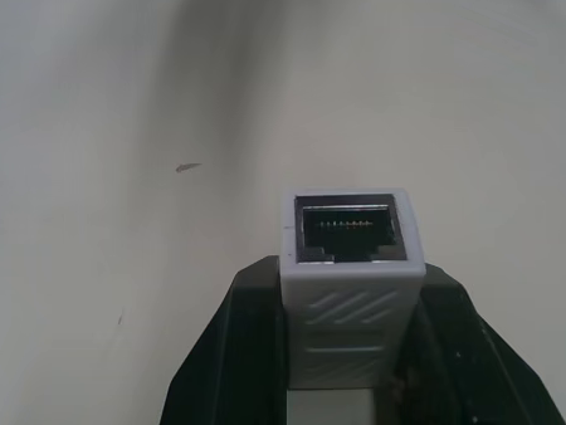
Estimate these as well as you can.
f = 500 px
which nearer pixel (210, 50) vs the white coupler at (347, 260) - The white coupler at (347, 260)
range pixel (160, 122) to the white coupler at (347, 260) - 9 cm
pixel (160, 122)/pixel (327, 307) farther from lens - Pixel (160, 122)
camera range to pixel (43, 364) - 10 cm
pixel (218, 11) z-depth - 18 cm
camera-nearest of pixel (281, 120) and pixel (172, 54) - Pixel (281, 120)
3D dist pixel (210, 50) to pixel (281, 120) - 4 cm
